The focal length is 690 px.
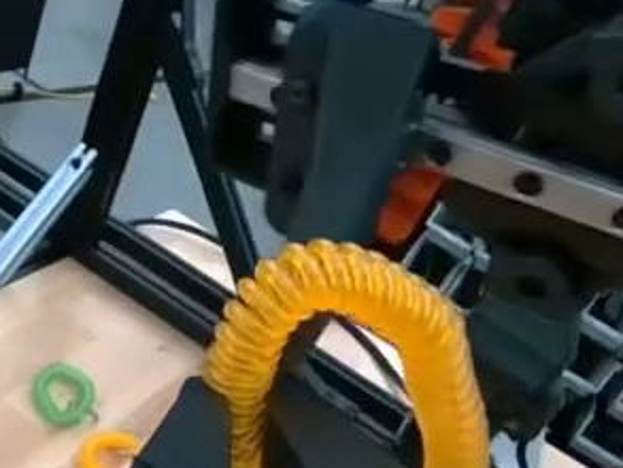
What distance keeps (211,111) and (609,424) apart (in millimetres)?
2237

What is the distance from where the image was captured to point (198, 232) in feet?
2.427

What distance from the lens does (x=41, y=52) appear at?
3304 mm

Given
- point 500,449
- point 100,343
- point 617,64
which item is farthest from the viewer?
point 500,449

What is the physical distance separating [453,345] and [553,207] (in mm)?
69

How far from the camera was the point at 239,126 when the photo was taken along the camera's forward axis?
196 mm

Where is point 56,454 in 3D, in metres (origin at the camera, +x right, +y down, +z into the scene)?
(-0.164, 0.142, 0.415)

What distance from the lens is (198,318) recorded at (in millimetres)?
595

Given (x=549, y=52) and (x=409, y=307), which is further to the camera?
(x=549, y=52)

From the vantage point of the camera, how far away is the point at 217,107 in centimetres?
18.6

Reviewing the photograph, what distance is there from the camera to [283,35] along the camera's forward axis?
0.184m

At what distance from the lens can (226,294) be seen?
2.073 ft

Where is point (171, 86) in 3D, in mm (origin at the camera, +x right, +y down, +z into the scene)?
(-110, -115, 536)

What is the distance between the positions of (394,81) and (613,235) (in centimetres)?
6.2

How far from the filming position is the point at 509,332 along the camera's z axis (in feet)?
1.251

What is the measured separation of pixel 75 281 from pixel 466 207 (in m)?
0.476

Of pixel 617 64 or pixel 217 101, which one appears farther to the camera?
pixel 217 101

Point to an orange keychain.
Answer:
(360, 335)
